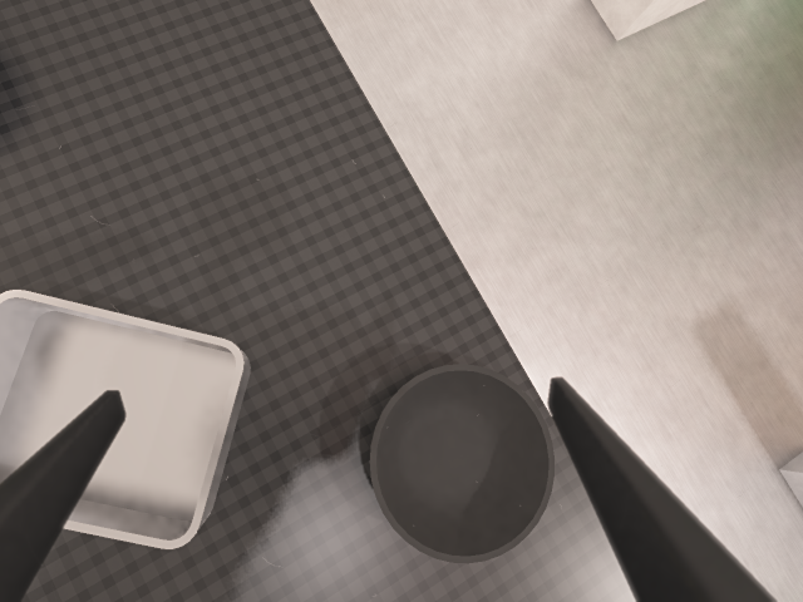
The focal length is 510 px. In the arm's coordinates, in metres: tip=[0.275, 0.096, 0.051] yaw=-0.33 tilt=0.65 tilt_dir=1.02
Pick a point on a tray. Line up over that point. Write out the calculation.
Tray: at (58, 378)
Spot straight below the gripper: (311, 398)
Error right in the picture: about -0.120 m
Error up in the picture: about 0.013 m
Picture right, in the arm's axes = (cos(yaw), sin(yaw)) = (cos(-0.33), sin(-0.33)) = (0.946, -0.324)
Picture up, in the arm's axes = (-sin(yaw), cos(yaw)) = (0.324, 0.946)
Move = error right * picture right + error up * picture up = -0.120 * (0.946, -0.324) + 0.013 * (0.324, 0.946) = (-0.109, 0.051) m
New position = tip + move = (0.275, 0.096) + (-0.109, 0.051) = (0.166, 0.147) m
Length of the move = sqrt((-0.109)^2 + 0.051^2) = 0.120 m
Lined up already (within 0.02 m)? 0.120 >= 0.02, so no
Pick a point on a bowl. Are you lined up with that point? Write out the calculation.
Bowl: at (462, 463)
Spot straight below the gripper: (311, 398)
Error right in the picture: about 0.075 m
Error up in the picture: about -0.034 m
Picture right, in the arm's axes = (cos(yaw), sin(yaw)) = (cos(-0.33), sin(-0.33)) = (0.946, -0.324)
Picture up, in the arm's axes = (-sin(yaw), cos(yaw)) = (0.324, 0.946)
Move = error right * picture right + error up * picture up = 0.075 * (0.946, -0.324) + (-0.034) * (0.324, 0.946) = (0.060, -0.056) m
New position = tip + move = (0.275, 0.096) + (0.060, -0.056) = (0.335, 0.040) m
Length of the move = sqrt(0.060^2 + (-0.056)^2) = 0.082 m
Lined up (within 0.02 m)? 0.082 >= 0.02, so no
